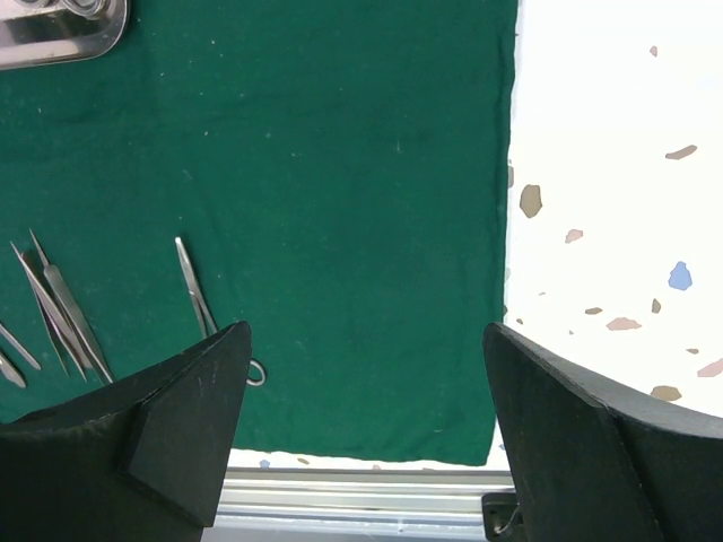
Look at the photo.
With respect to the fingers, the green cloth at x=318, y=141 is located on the left.
